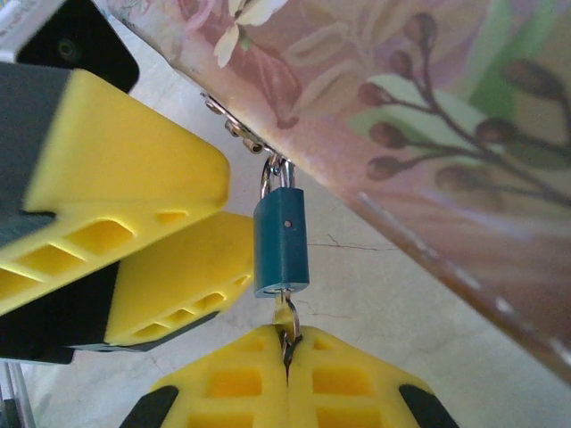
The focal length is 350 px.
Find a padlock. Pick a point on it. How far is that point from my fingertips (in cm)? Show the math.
Where the fingertips would meet: pixel (286, 347), depth: about 9.3 cm
Padlock: pixel (280, 234), depth: about 8.9 cm
Forward = object depth - fingertip depth = 8.9 - 9.3 = -0.4 cm
Right of the fingertips: about -0.2 cm
Down from the fingertips: about -3.0 cm
Distance = sqrt(forward^2 + right^2 + down^2) = sqrt((-0.4)^2 + (-0.2)^2 + (-3.0)^2) = 3.0 cm
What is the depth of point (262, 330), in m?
0.089
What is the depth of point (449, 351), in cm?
10.6
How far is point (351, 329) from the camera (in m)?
0.131
